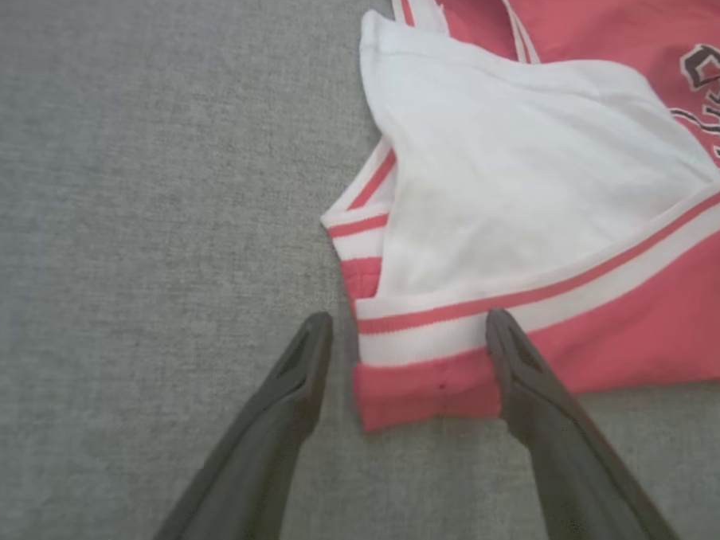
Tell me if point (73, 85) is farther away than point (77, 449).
yes

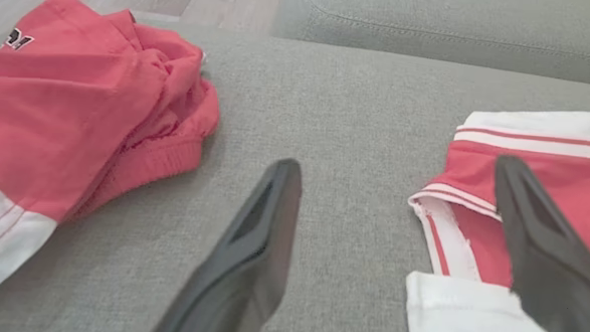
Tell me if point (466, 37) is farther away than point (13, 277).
yes

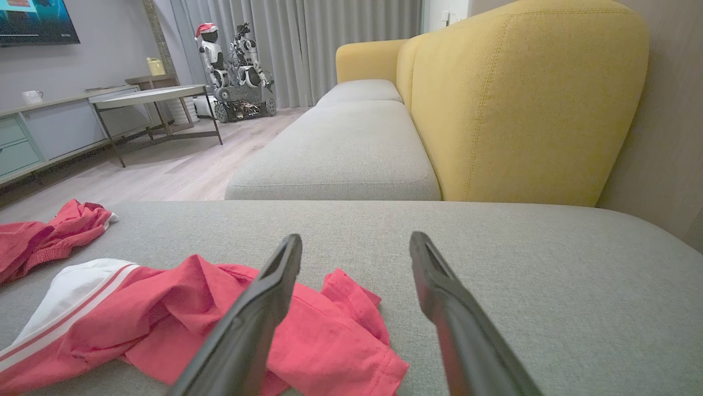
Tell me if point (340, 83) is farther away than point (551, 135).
yes

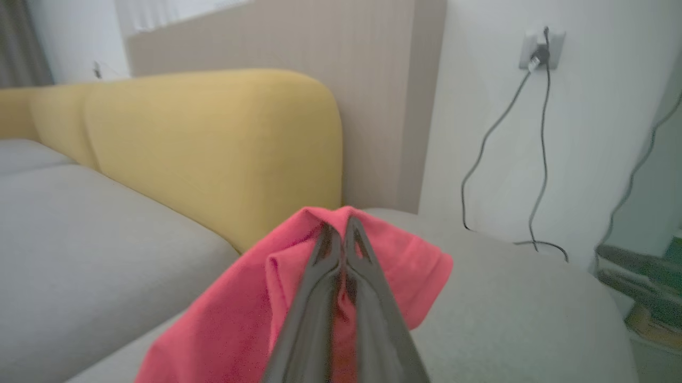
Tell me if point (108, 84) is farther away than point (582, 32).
yes

